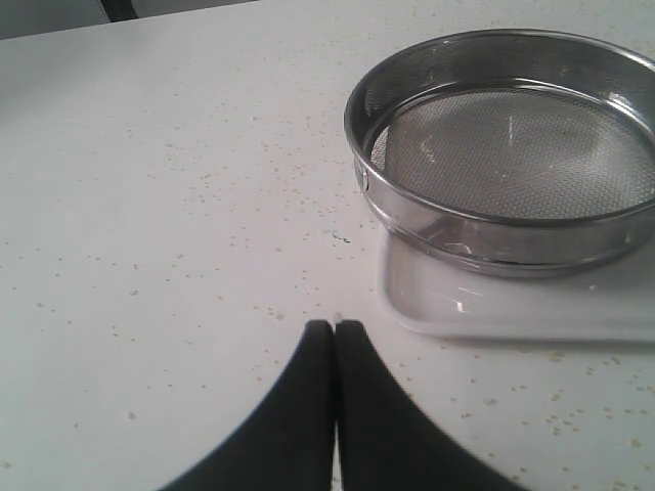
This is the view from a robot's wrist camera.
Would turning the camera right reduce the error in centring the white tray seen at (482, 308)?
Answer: Yes
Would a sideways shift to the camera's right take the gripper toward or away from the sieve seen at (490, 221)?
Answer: Toward
